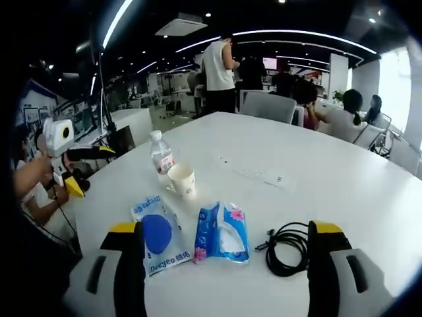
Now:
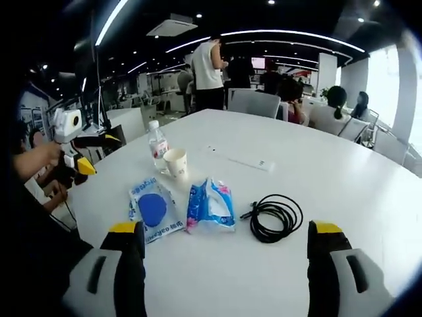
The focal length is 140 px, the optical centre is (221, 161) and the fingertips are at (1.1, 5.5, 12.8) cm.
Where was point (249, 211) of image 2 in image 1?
[265, 241]
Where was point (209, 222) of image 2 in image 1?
[220, 258]
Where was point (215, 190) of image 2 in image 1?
[228, 219]
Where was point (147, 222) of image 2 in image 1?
[150, 248]
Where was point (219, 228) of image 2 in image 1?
[231, 263]
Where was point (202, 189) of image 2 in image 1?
[213, 213]
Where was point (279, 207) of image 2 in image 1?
[299, 235]
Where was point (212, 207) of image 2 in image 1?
[224, 242]
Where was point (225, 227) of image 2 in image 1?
[238, 263]
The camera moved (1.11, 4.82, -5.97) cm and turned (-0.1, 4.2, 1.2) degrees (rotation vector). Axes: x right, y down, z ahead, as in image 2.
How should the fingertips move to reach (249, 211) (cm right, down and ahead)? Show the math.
Same point in image 1: (265, 241)
Lens distortion: too large to triangulate
Depth ≈ 31.7 cm
Right of the camera ≈ 6.8 cm
Down from the camera ≈ 12.2 cm
Offset = (right, down, depth) - fingertips = (6.8, 12.2, 31.7) - (1.1, 5.5, 12.8) = (5.7, 6.7, 18.9) cm
Between the fingers? no
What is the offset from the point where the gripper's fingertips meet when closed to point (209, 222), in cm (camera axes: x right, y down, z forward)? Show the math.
Same point in image 1: (220, 258)
Lens distortion: too large to triangulate
Depth ≈ 26.1 cm
Right of the camera ≈ -2.4 cm
Down from the camera ≈ 12.3 cm
Offset = (right, down, depth) - fingertips = (-2.4, 12.3, 26.1) - (1.1, 5.5, 12.8) = (-3.5, 6.8, 13.3) cm
Between the fingers? no
